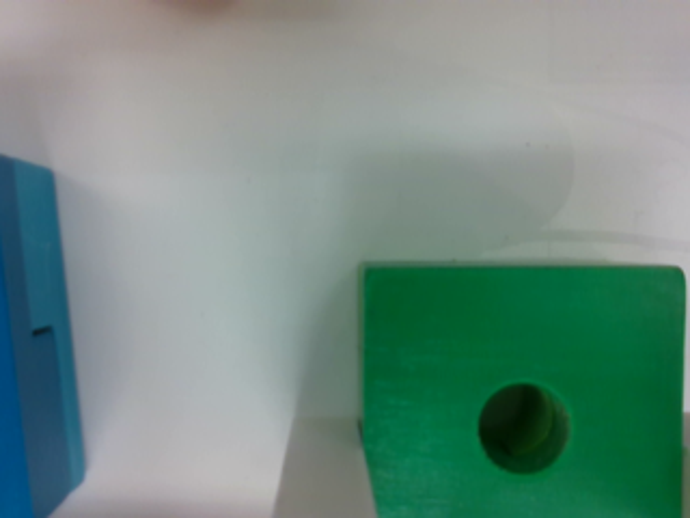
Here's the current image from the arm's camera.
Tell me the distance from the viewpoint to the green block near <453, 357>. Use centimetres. Around 12.3 centimetres.
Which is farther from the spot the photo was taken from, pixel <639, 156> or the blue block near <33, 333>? Pixel <639, 156>.
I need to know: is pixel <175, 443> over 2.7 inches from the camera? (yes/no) Yes.
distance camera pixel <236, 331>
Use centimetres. Around 15.1 centimetres.
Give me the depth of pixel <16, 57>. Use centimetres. Around 14.7 centimetres.
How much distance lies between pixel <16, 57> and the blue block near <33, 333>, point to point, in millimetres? Around 62 millimetres.
